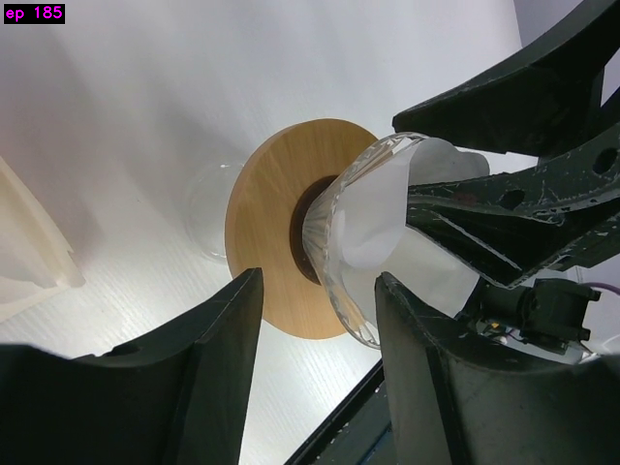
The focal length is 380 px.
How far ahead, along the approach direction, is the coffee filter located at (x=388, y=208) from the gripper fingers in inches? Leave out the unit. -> 0.6
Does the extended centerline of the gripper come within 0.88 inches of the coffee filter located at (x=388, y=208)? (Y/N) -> N
